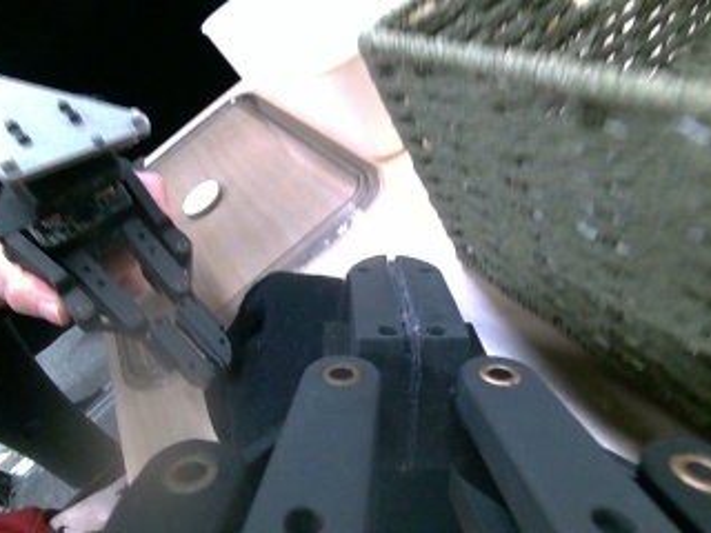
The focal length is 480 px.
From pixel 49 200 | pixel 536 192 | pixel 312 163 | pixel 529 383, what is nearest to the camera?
pixel 529 383

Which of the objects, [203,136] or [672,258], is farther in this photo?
[203,136]

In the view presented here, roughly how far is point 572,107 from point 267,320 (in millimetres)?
153

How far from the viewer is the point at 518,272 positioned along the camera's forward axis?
7.21 inches

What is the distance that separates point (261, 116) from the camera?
453mm

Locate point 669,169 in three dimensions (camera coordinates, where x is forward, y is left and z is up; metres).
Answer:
(0.092, -0.059, 0.018)

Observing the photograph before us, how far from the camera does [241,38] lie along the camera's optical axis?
1.419 ft

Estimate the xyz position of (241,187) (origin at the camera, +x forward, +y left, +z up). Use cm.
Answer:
(38.7, 9.2, 6.4)

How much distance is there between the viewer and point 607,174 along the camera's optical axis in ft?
0.350

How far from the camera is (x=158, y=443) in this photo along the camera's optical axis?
253 mm

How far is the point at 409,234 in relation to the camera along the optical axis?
0.264m

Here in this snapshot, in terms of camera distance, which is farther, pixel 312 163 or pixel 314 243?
pixel 312 163

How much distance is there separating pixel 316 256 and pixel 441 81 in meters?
0.164

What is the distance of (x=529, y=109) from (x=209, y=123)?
45.4 cm

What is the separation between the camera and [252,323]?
8.77 inches

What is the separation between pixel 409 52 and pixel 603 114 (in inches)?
2.49

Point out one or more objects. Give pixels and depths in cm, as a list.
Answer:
- tray (267,189): 36.4 cm
- black cloth (278,334): 20.8 cm
- basket (632,176): 10.1 cm

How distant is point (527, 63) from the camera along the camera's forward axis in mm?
106
